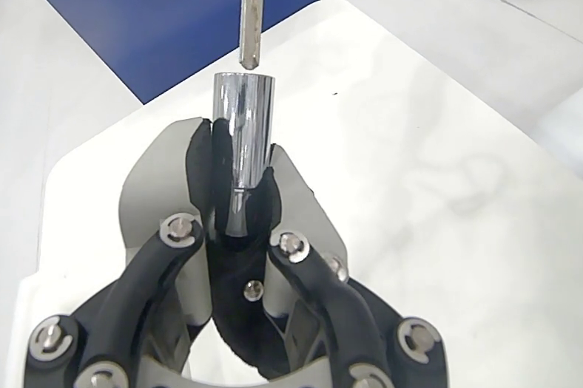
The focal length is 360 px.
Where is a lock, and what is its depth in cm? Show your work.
Location: (240, 129)
Endpoints: (237, 191), (244, 73)
Apparent span = sqrt((244 - 237)^2 + (191 - 73)^2) = 118 px
Physical span ≈ 3.6 cm
Depth = focal length * physical span / apparent span = 360 * 3.6 / 118 = 11.0 cm
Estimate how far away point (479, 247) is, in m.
0.295
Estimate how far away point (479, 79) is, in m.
1.090
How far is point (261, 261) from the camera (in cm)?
10.6
